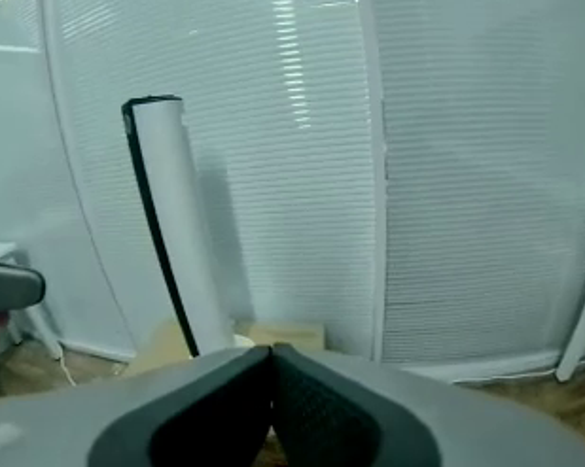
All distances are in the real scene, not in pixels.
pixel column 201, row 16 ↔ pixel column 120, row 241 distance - 90.4 cm
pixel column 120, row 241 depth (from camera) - 106.6 cm
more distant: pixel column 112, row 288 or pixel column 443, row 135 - Pixel column 112, row 288
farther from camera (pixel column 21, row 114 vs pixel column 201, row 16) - Pixel column 21, row 114
